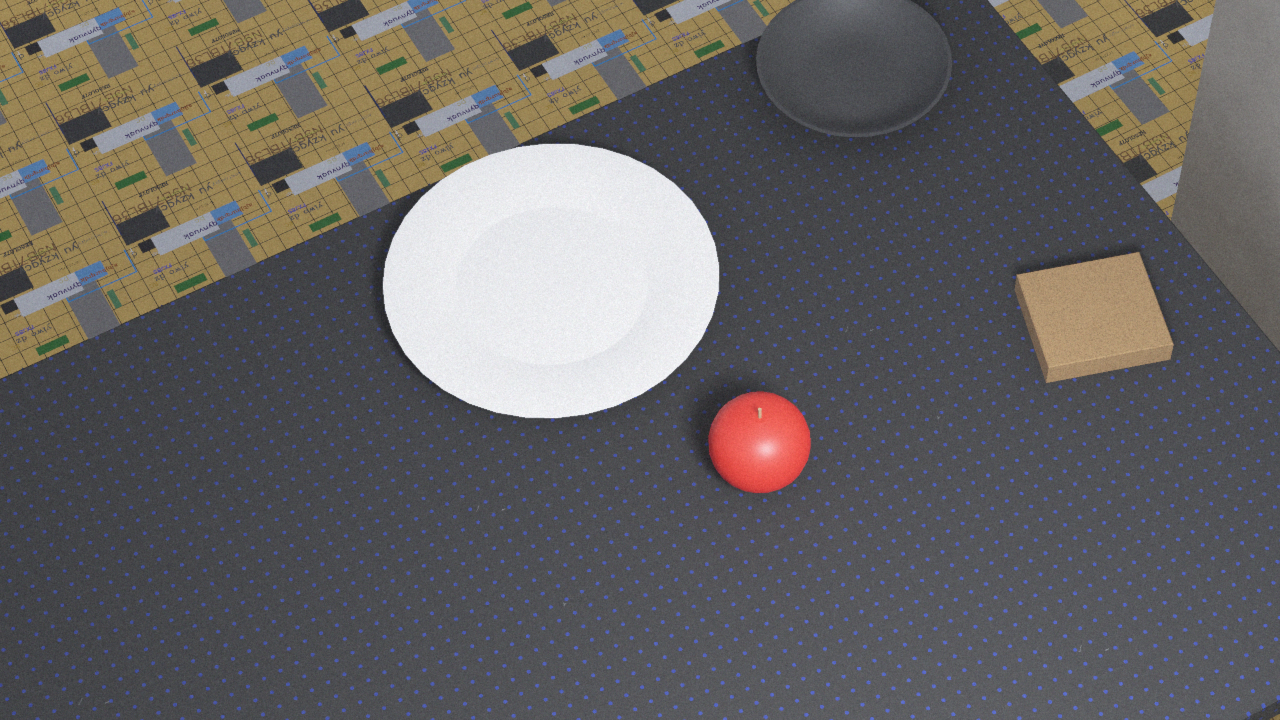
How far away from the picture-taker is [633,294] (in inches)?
87.22

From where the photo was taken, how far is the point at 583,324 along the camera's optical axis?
220.1 cm

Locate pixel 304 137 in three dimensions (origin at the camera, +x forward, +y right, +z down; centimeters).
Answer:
(334.6, -38.3, -25.4)

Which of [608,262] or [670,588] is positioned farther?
[608,262]

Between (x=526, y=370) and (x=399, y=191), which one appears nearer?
(x=526, y=370)

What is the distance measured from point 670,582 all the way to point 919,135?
1.458 ft

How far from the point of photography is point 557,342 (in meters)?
2.193

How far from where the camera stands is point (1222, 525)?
2.093 metres

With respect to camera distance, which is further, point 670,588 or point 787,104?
point 787,104

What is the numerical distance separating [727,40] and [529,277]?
1235 millimetres

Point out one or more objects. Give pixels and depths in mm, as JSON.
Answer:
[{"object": "box", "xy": [1093, 317], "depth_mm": 2170}, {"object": "plate", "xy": [551, 280], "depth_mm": 2225}]

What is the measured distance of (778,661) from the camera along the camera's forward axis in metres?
2.043

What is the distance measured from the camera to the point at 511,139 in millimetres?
3336

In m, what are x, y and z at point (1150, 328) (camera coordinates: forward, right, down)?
(2.164, 0.377, -0.023)

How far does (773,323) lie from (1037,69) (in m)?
0.323

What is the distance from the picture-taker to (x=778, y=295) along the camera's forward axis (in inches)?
87.25

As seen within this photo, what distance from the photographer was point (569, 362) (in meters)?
2.183
